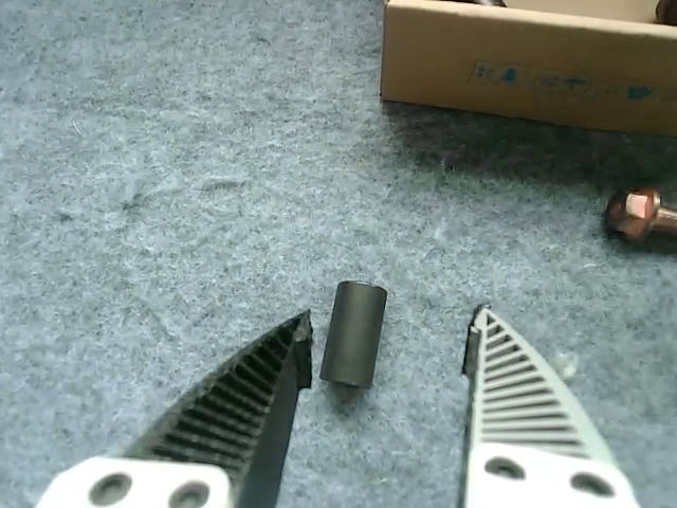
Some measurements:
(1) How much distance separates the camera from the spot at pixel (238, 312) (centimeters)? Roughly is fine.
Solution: Around 18 cm.
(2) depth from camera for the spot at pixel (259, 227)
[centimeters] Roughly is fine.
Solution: Around 19 cm.
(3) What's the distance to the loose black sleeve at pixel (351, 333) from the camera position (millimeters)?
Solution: That's 157 mm.
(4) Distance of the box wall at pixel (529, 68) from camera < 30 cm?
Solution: Yes
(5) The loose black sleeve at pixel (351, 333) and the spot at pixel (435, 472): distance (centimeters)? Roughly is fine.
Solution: I'd say 5 cm.
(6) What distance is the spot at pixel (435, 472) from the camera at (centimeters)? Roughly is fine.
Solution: It's about 16 cm away.
